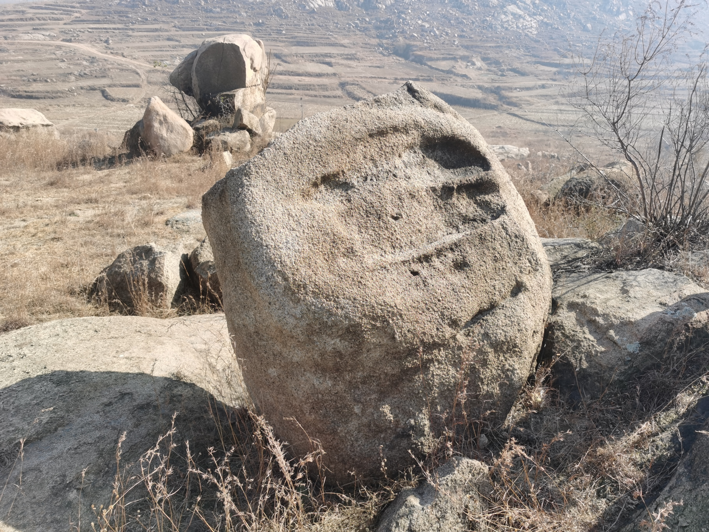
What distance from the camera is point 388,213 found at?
2225mm

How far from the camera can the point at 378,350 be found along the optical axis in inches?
77.9

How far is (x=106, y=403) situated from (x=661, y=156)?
509cm

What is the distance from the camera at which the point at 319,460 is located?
2115mm

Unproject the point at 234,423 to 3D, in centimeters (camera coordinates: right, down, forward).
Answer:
(-61, 80, 261)

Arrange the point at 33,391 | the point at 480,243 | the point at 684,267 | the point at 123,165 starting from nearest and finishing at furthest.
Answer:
the point at 480,243 → the point at 33,391 → the point at 684,267 → the point at 123,165

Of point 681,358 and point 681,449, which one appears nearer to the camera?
point 681,449

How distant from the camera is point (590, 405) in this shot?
2.43 meters

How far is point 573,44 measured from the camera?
195 inches

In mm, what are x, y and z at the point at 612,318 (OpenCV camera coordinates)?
(1303, 263, 2586)

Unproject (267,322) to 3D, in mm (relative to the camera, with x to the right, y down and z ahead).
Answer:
(-329, 215, 1943)

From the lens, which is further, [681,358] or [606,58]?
[606,58]

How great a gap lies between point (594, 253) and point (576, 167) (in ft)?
14.8

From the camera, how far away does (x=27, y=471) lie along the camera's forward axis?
7.43ft

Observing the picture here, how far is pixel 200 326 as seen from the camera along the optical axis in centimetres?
377

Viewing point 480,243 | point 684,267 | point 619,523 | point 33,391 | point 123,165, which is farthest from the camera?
point 123,165

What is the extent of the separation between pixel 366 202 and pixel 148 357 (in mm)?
1821

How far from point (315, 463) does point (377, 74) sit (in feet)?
215

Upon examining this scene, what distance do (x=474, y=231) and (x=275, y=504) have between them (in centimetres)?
143

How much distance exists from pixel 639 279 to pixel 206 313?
3.26m

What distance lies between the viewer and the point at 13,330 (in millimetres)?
3555

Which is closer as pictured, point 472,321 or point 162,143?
point 472,321

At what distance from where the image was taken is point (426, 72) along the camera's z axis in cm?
6369
